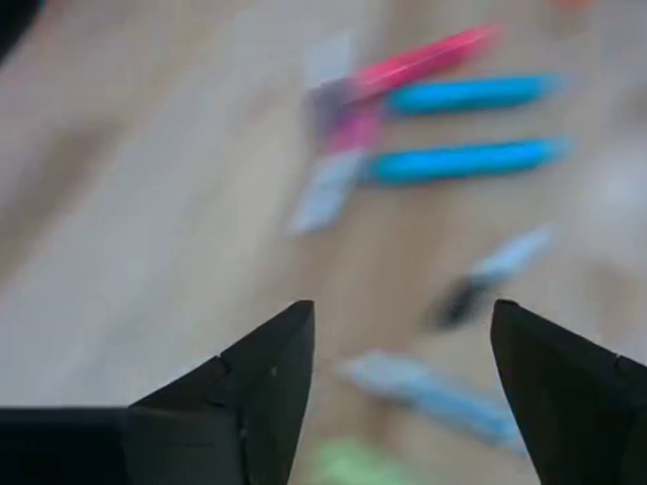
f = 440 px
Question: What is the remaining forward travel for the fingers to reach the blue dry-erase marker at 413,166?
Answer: 0.146 m

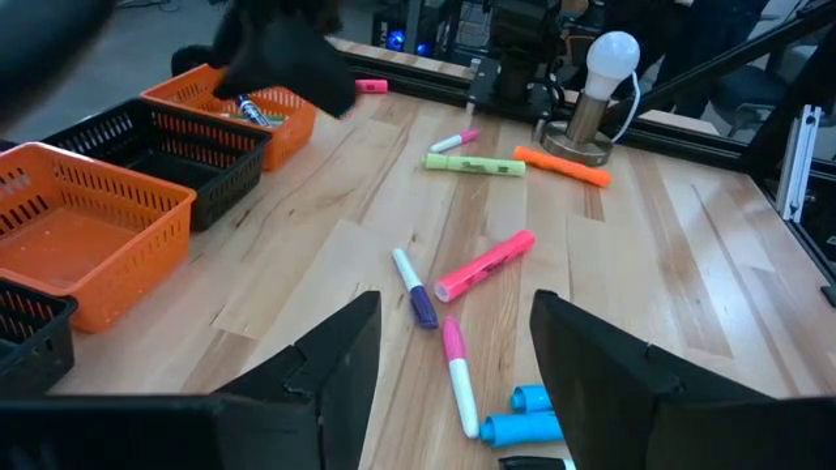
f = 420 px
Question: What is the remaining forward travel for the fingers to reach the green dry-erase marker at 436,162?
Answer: 0.393 m

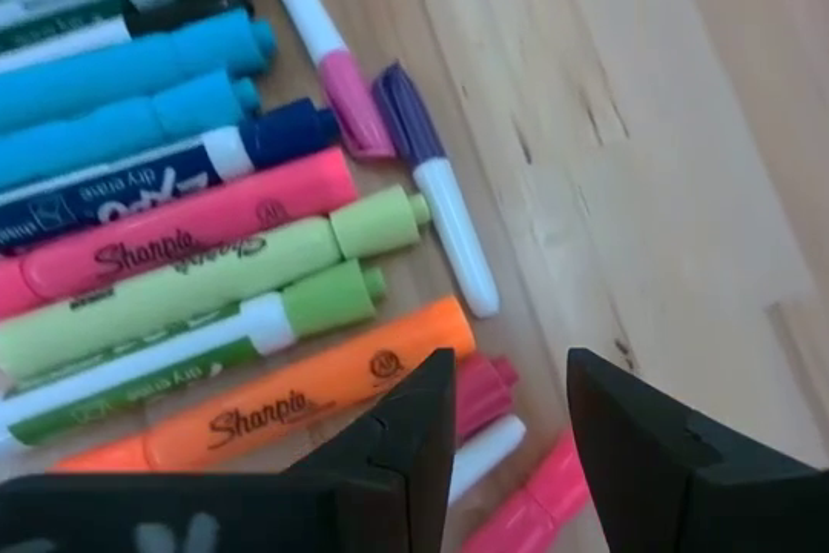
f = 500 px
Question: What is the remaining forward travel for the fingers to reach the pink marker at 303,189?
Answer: 0.051 m

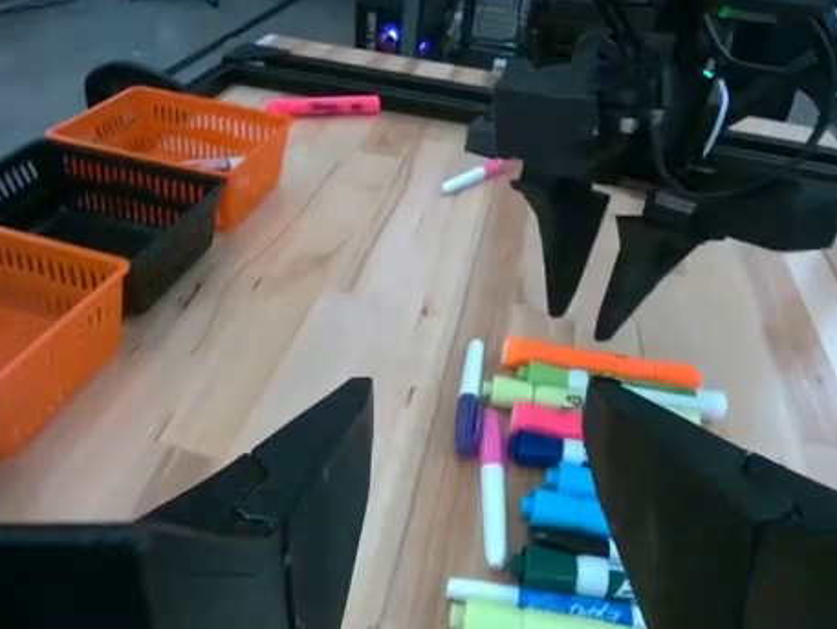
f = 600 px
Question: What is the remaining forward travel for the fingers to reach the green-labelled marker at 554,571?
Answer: 0.108 m

